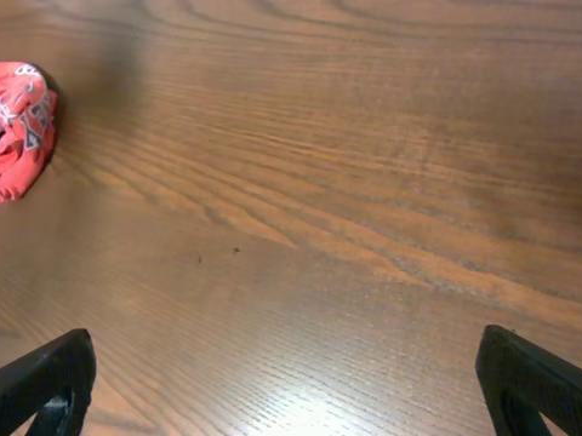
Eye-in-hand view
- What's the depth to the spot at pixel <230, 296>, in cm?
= 33
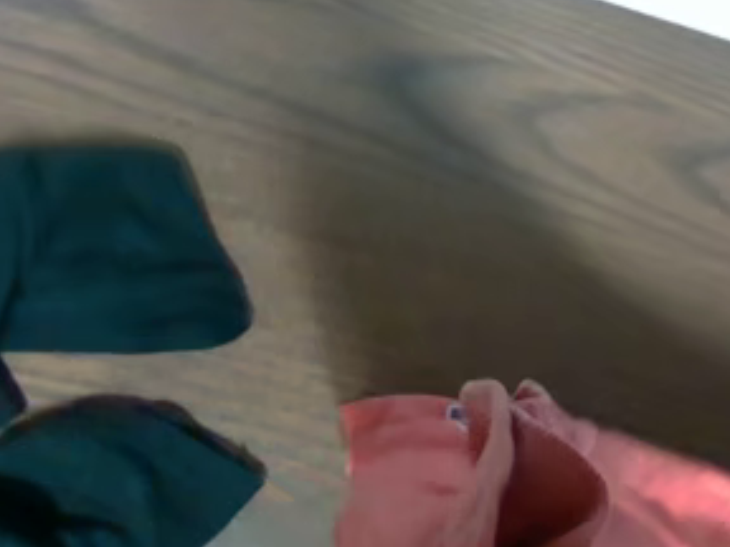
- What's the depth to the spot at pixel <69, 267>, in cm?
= 42
